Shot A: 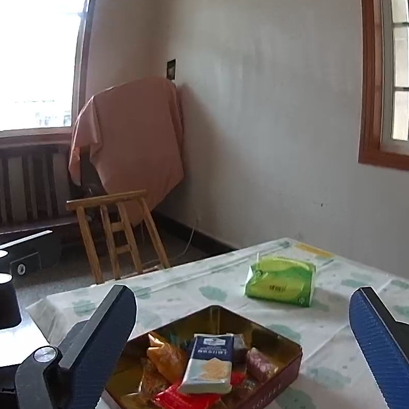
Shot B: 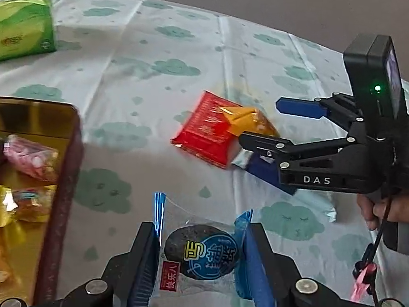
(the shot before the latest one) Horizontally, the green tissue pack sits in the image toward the right.
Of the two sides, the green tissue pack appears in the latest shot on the left.
